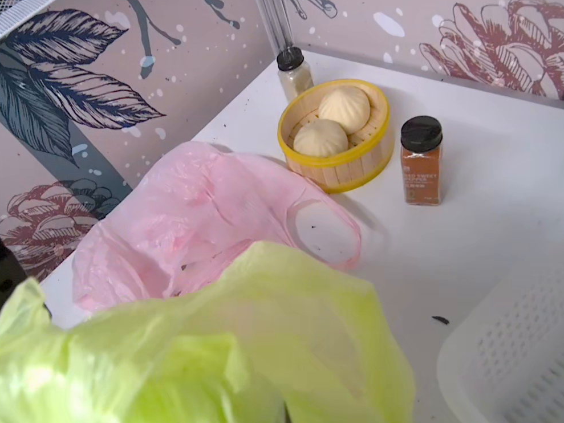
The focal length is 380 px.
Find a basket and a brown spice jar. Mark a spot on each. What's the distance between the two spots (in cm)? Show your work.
Basket: pixel (342, 171), depth ≈ 52.1 cm
Brown spice jar: pixel (422, 131), depth ≈ 42.5 cm
Gap across the image ≈ 7.6 cm
Depth gap = 52.1 − 42.5 = 9.6 cm
Straight-line distance = √(gap across the image² + depth gap²) = √(7.6² + 9.6²) = 12.2 cm
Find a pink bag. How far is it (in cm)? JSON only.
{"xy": [212, 200], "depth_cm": 61.5}
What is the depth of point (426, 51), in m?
0.655
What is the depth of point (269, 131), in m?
0.687
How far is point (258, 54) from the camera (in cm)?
87.8
